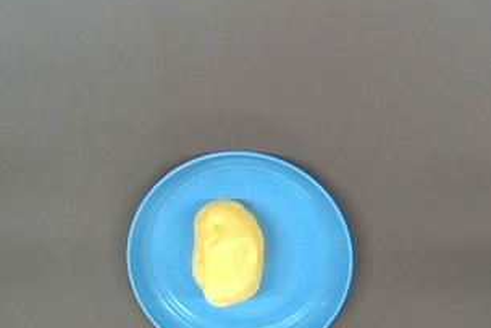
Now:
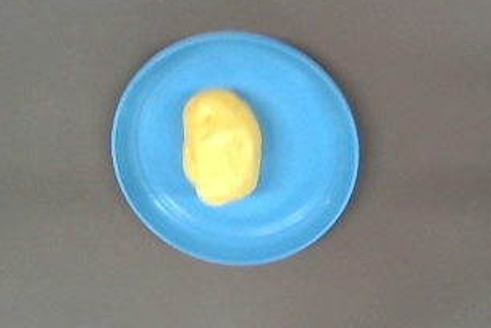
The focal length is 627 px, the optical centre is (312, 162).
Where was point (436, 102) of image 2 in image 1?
[422, 213]
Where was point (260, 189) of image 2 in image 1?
[262, 292]
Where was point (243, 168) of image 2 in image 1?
[247, 273]
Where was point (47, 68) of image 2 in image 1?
[72, 180]
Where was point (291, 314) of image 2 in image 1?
out of view
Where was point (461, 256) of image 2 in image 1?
out of view
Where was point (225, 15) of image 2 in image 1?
[234, 135]
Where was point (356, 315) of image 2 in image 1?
out of view
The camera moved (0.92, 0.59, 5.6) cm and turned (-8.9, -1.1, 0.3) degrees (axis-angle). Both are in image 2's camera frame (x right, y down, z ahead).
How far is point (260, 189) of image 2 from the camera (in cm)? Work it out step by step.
In image 1: (262, 292)
Lens distortion: small
Corrected for the turn = (262, 292) rotated by (8.9, 1.1, -0.3) degrees = (275, 193)
Disparity in x = 275 − 260 = 15 px
Pixels from centre = 275 − 312 = -37 px
Depth = (focal length × move right − pixels from centre × move ahead) / disparity = (627 × 0.92 − (-37) × 5.6) / 15 = (576.84 − (-207.2)) / 15 = 784.04 / 15 = 52.3 cm
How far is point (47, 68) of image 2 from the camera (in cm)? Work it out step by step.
In image 1: (72, 180)
Lens distortion: small
Corrected for the turn = (72, 180) rotated by (8.9, 1.1, -0.3) degrees = (84, 84)
Disparity in x = 84 − 47 = 37 px
Pixels from centre = 84 − 312 = -228 px
Depth = (focal length × move right − pixels from centre × move ahead) / disparity = (627 × 0.92 − (-228) × 5.6) / 37 = (576.84 − (-1276.8)) / 37 = 1853.64 / 37 = 50.1 cm
